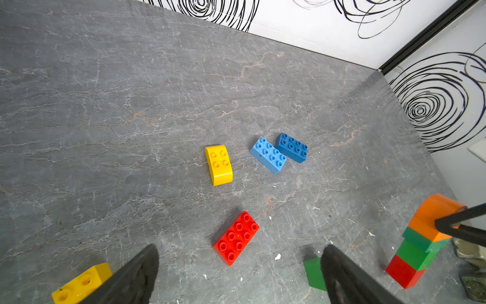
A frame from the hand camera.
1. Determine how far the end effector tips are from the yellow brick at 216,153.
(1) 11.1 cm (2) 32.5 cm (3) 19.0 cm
3
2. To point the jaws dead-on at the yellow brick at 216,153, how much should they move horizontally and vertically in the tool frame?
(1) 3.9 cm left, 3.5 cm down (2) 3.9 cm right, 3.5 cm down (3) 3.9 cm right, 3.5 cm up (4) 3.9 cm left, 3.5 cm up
1
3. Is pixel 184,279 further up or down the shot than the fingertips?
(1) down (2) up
1
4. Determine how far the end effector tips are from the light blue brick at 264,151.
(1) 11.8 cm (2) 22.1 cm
2
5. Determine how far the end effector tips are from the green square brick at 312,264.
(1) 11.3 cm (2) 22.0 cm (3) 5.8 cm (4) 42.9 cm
2
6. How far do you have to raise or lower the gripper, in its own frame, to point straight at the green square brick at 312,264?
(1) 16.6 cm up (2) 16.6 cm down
2
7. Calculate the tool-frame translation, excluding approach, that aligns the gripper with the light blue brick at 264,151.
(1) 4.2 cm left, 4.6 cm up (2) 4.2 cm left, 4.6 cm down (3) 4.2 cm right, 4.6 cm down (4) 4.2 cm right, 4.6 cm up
3
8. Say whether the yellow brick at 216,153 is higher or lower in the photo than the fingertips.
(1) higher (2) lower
1
